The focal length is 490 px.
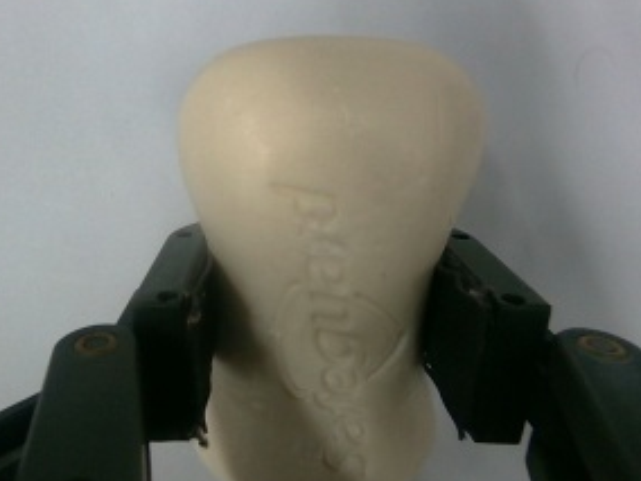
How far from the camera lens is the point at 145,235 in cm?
13.5

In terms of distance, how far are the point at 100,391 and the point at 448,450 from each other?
12.5cm

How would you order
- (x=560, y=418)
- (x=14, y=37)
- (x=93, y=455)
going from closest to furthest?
(x=93, y=455), (x=560, y=418), (x=14, y=37)

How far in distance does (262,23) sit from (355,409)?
102 mm

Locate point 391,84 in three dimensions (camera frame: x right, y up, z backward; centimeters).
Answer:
(0.9, 2.1, -6.6)

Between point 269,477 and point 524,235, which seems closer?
point 269,477

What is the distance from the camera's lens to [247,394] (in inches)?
3.39

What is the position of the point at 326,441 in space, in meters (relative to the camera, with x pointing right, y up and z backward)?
(0.001, -0.034, -0.084)

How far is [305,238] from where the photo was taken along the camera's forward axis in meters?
0.07

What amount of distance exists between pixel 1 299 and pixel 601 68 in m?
0.18

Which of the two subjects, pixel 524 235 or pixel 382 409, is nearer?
pixel 382 409

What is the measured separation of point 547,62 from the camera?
0.14m

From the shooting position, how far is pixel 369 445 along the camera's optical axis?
0.09 m

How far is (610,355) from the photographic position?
69 millimetres

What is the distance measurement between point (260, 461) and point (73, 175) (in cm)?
9.4

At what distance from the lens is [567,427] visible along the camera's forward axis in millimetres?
66

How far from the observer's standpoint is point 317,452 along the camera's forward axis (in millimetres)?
85

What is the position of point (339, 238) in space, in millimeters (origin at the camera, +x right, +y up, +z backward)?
(2, 0, -69)

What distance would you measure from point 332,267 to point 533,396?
3.5 centimetres

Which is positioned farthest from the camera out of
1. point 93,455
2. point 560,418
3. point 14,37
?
point 14,37

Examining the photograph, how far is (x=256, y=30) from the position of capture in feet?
0.43

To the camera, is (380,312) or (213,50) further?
(213,50)

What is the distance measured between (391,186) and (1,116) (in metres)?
0.12
